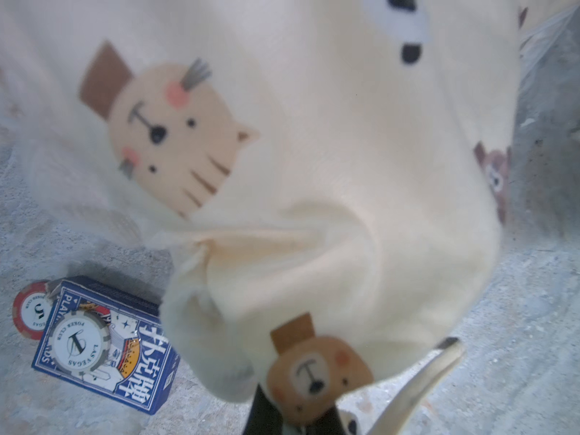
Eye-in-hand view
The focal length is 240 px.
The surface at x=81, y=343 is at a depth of 161mm.
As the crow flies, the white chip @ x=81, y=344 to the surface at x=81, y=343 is 1mm.
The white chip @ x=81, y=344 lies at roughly 161mm from the camera.
